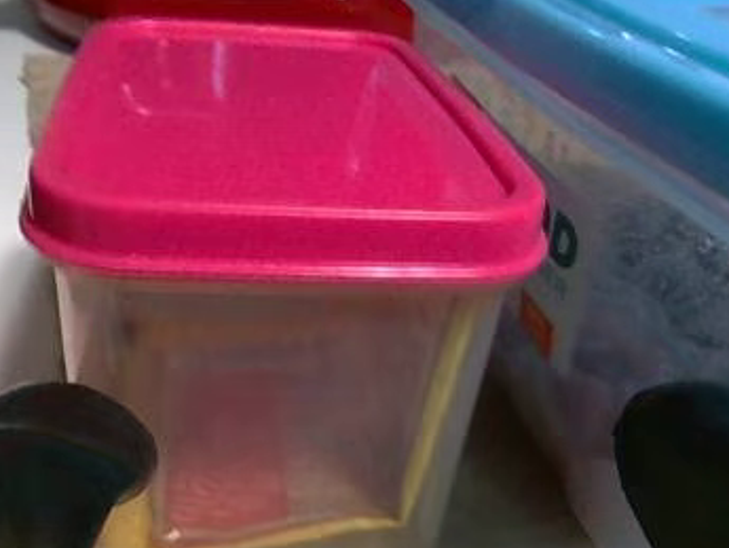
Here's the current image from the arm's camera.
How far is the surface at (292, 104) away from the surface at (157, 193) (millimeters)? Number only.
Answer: 44
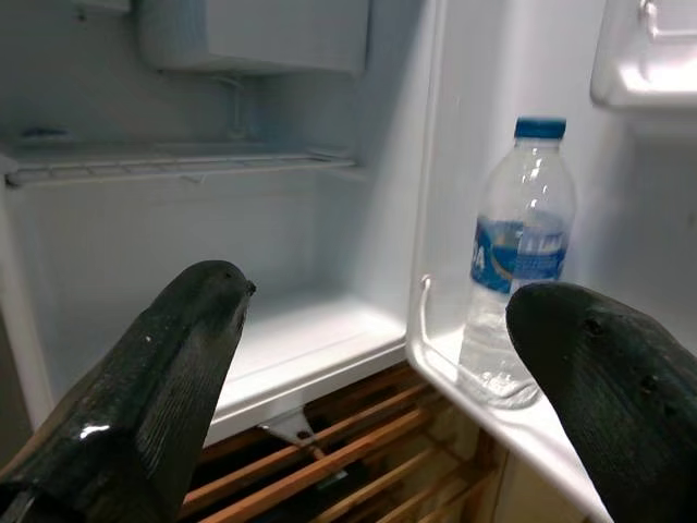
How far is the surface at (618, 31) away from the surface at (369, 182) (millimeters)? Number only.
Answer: 295
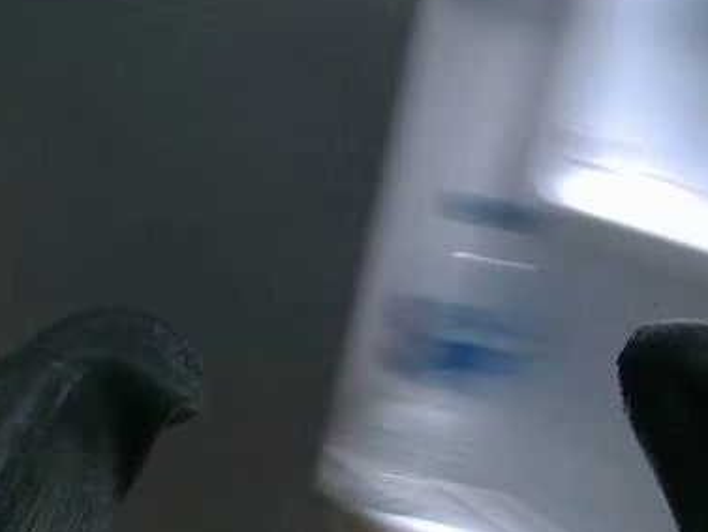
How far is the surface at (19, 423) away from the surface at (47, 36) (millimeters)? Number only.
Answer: 129
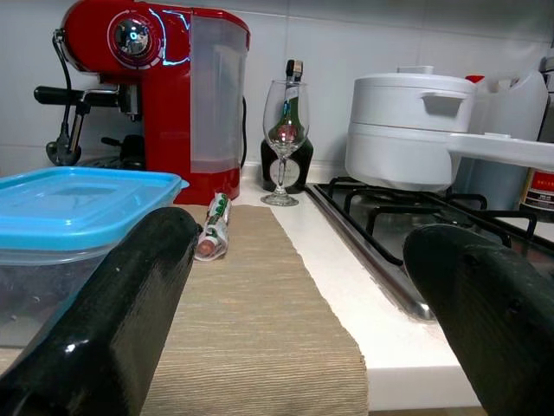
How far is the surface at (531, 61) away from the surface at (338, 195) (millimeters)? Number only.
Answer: 577
